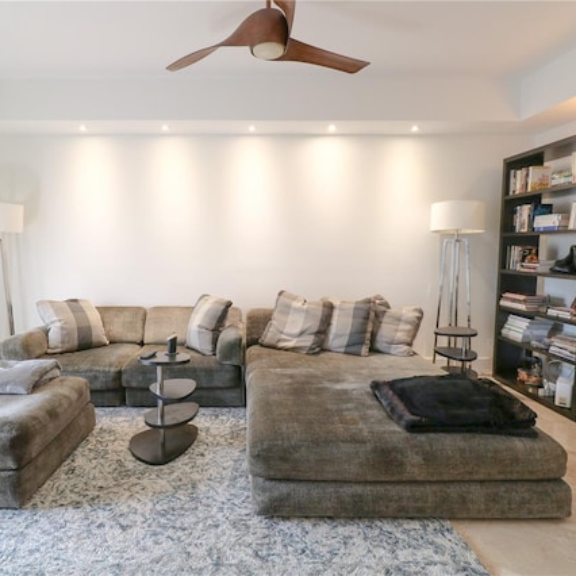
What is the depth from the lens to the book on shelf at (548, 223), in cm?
321.7
